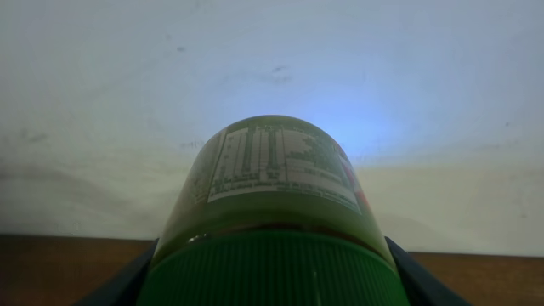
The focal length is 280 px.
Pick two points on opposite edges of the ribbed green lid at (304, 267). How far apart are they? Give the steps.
Real span ≈ 5.6 cm
Edge pixels: (155, 267), (389, 267)
Span in the image = 389 - 155 = 234 px
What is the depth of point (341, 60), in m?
0.18
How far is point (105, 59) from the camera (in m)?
0.21
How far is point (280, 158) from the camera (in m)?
0.08
